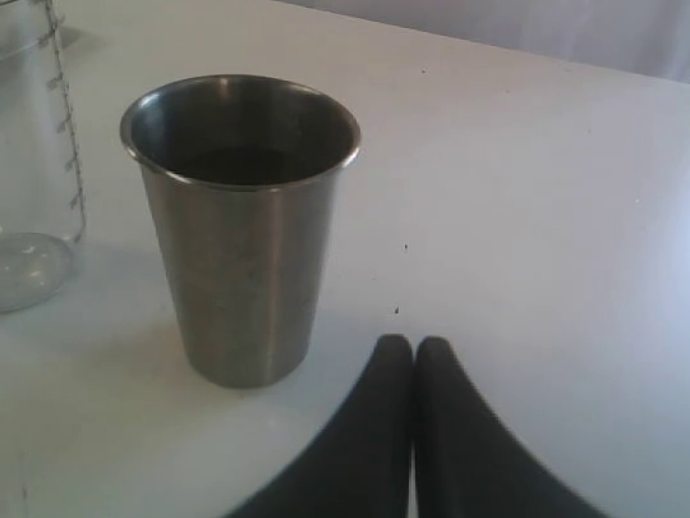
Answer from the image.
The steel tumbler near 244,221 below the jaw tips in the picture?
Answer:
No.
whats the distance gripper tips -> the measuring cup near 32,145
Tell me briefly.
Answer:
Close to 240 mm.
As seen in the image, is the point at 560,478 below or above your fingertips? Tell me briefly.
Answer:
In the image, the point at 560,478 is below the fingertips.
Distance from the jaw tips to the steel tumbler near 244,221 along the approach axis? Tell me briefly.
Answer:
109 mm forward.
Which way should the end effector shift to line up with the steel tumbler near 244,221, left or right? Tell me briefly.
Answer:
Looks like left.
